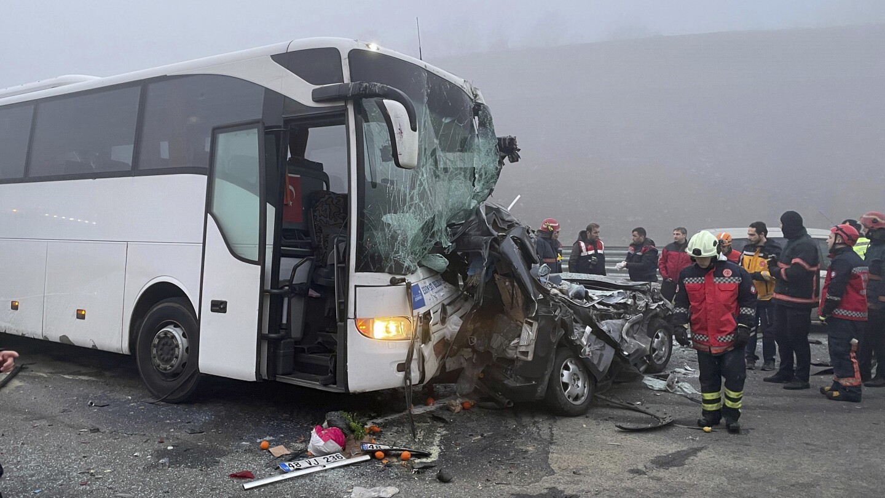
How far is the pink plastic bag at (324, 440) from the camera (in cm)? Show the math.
Edges: (308, 443), (345, 443)
Real span ≈ 27.1 cm
Span in the image = 345 - 308 = 37 px
Focal length ≈ 640 px
Depth = focal length × real span / span in the image = 640 × 27.1 / 37 = 468.8 cm
